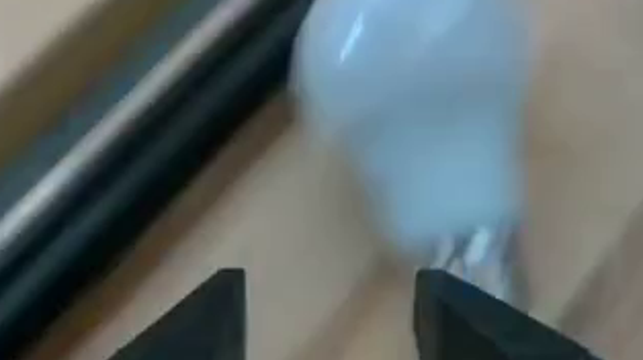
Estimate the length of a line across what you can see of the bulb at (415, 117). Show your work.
Physical size ≈ 5.3 cm
Opposite edges: (304, 113), (521, 121)
Size in pixels = √((521 - 304)² + (121 - 113)²) = 217 px
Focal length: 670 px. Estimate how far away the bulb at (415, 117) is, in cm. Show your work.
Distance = focal length × physical size / size in pixels = 670 × 5.3 / 217 = 16.4 cm
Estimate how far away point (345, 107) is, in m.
0.157
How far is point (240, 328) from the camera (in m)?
0.090
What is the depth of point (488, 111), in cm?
15.5
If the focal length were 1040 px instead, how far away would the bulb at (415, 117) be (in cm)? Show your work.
Distance = focal length × physical size / size in pixels = 1040 × 5.3 / 217 = 25.4 cm
